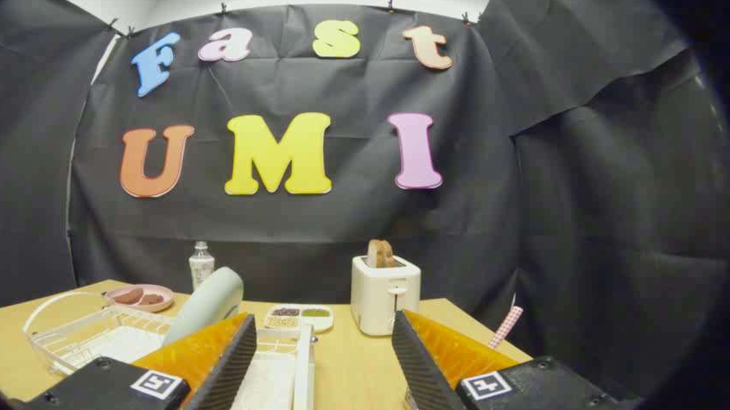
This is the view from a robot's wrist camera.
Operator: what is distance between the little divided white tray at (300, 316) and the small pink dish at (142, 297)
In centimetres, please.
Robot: Roughly 47.1 centimetres in a straight line.
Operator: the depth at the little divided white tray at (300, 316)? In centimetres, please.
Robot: Roughly 60.7 centimetres from the viewpoint.
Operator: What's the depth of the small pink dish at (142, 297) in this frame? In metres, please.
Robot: It's roughly 0.551 metres from the lens.
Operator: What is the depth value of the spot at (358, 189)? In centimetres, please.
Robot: Its depth is about 82.1 centimetres.
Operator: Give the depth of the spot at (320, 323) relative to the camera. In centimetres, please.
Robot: I'd estimate 57.2 centimetres.
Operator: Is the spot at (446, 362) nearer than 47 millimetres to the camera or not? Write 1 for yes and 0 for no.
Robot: 0
